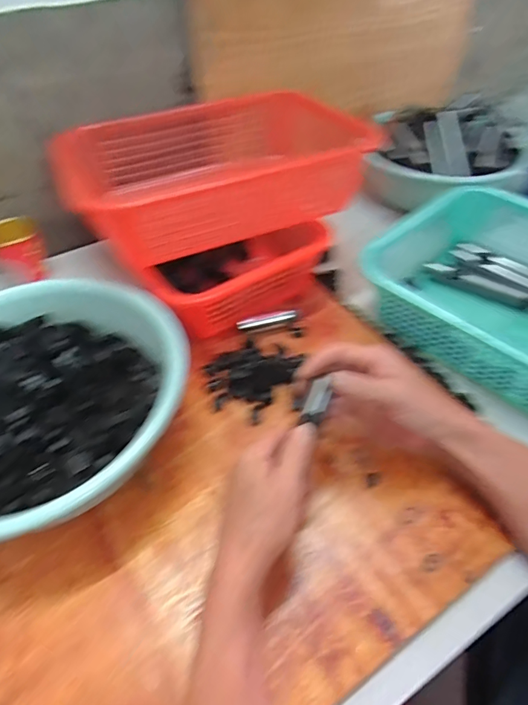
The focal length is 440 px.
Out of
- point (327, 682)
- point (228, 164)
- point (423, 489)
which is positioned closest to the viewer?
point (327, 682)

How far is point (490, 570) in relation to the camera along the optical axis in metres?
0.396

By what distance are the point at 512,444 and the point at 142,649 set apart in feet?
1.190

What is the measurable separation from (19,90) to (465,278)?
66.2cm

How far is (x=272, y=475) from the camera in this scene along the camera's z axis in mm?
362

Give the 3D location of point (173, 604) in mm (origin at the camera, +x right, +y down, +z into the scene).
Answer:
(-77, 215, 377)

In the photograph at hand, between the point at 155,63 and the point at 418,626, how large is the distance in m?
0.758

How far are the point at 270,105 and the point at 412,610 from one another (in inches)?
27.53

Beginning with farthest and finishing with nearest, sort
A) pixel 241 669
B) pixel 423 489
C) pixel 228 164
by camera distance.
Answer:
pixel 228 164
pixel 423 489
pixel 241 669

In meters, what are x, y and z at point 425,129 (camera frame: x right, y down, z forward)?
(0.272, -0.375, 0.743)

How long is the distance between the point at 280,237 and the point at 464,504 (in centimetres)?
42.9

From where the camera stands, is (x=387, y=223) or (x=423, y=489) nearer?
(x=423, y=489)

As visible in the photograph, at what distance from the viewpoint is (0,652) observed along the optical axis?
1.171 feet

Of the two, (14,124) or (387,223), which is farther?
(387,223)

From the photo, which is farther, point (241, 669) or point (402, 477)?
point (402, 477)

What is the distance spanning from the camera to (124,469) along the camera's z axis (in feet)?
1.272

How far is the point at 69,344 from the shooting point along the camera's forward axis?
1.662ft

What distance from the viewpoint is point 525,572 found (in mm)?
395

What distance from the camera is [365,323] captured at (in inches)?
24.10

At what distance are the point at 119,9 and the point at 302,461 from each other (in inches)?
24.50

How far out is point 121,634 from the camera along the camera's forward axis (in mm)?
361

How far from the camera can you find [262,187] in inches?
23.06

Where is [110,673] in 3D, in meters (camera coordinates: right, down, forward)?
(-0.119, 0.250, 0.343)
